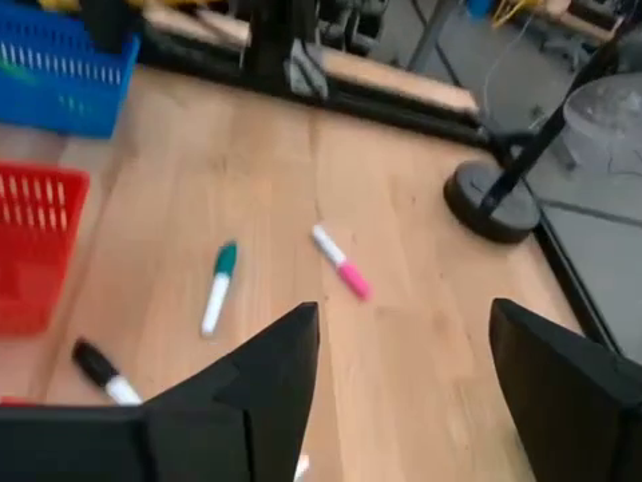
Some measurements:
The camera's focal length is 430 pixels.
**Question:** Camera-to-spot at pixel (452, 118) range? Use millimetres.
**Answer:** 659 mm

**Question:** Which one's nearer, the spot at pixel (301, 338) or the spot at pixel (407, 194)?
**Answer:** The spot at pixel (301, 338)

**Question:** Which of the spot at pixel (367, 185) and the spot at pixel (345, 414) is at the front, depth-wise?
**Answer:** The spot at pixel (345, 414)

**Question:** Report the depth value at the spot at pixel (0, 192). Use millimetres.
**Answer:** 319 mm

**Question:** Let me know the depth of the spot at pixel (48, 364). Use millimetres.
**Answer:** 290 mm

